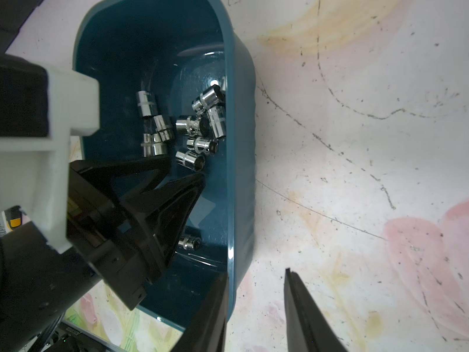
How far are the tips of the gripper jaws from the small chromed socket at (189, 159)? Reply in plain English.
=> Close to 0.137 metres.
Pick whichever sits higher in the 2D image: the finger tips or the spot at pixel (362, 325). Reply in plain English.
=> The finger tips are higher in the 2D image.
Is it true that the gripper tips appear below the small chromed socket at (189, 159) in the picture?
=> Yes.
